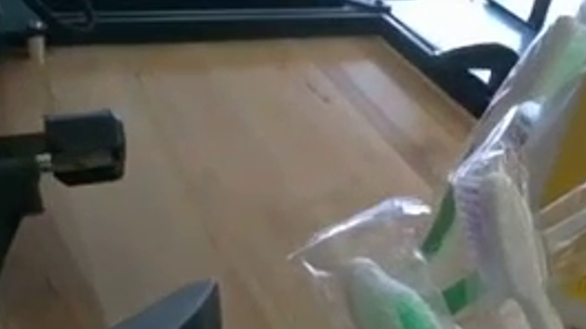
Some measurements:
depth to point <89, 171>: 33 cm
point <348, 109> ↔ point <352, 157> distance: 7 cm
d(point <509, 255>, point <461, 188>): 2 cm
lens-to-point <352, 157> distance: 49 cm
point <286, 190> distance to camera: 45 cm
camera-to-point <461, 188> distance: 15 cm
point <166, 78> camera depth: 55 cm
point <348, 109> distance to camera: 55 cm
